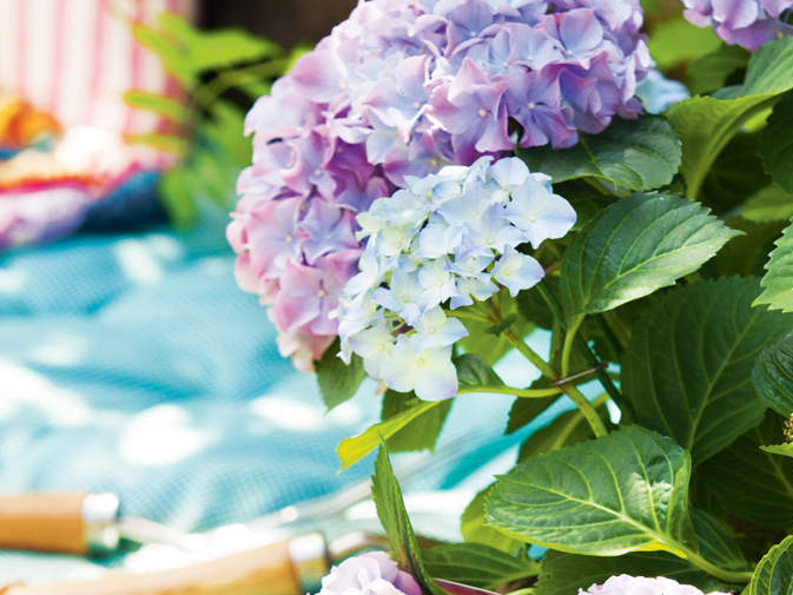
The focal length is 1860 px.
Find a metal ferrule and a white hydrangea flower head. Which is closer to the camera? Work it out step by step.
Metal ferrule: at (100, 522), depth: about 89.9 cm
White hydrangea flower head: at (442, 266), depth: about 61.3 cm
Comparison: 61.3 < 89.9
Closer to the camera: white hydrangea flower head
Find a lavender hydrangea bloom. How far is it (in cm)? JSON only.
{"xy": [423, 112], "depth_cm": 64.4}
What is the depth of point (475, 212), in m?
0.619
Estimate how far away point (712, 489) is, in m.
0.689
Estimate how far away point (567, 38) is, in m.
0.663
